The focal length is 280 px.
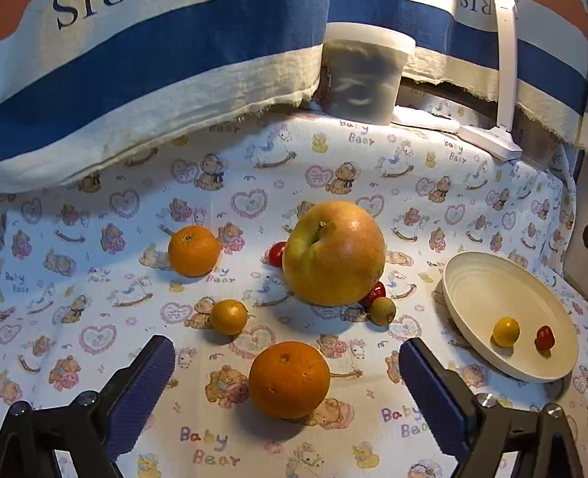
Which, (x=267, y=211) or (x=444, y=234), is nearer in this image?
(x=267, y=211)

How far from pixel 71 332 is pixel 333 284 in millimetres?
228

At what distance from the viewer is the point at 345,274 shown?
19.8 centimetres

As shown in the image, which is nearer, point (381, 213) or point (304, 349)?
point (304, 349)

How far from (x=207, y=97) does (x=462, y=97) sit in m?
0.413

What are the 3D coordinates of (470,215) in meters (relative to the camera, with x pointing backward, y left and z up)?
(-0.342, -0.249, 0.037)

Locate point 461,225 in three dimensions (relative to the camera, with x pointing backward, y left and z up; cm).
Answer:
(-34.9, -23.7, 2.2)

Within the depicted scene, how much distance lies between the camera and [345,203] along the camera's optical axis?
22.0 cm

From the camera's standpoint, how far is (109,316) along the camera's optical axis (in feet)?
0.671

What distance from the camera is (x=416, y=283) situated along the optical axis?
0.287 metres

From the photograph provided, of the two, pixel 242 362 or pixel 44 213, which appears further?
pixel 44 213

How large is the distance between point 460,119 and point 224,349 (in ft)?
1.552

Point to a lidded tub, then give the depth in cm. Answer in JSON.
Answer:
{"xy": [362, 75], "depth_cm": 25.0}

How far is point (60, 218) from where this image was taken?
234mm

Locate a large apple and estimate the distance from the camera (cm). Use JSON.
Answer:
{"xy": [334, 253], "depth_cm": 19.8}

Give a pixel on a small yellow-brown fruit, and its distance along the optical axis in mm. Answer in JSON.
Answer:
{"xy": [229, 316], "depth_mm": 199}

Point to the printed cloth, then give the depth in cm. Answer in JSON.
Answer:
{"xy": [286, 158], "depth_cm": 26.3}

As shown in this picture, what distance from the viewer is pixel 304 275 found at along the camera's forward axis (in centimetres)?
20.9

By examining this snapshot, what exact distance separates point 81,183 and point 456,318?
390 mm

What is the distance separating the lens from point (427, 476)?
11.6 centimetres

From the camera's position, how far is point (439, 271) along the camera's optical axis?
313 mm
